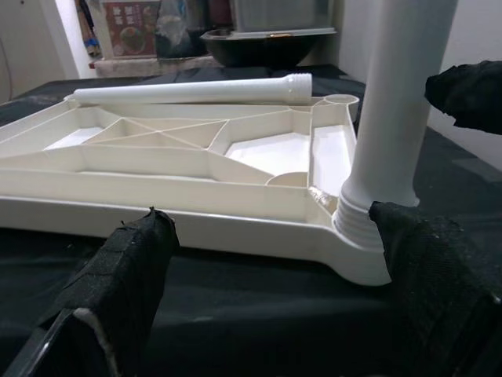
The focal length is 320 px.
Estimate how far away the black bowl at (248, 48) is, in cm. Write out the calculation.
Real size ≈ 29.8 cm
Opposite edges: (206, 46), (308, 52)
Size in pixels = √((308 - 206)² + (52 - 46)²) = 102 px
Distance from the camera = focal length · real size / size in pixels = 320 · 29.8 / 102 = 93.5 cm
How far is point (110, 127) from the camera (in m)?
0.434
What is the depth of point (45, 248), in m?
0.261
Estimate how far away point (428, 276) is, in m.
0.074
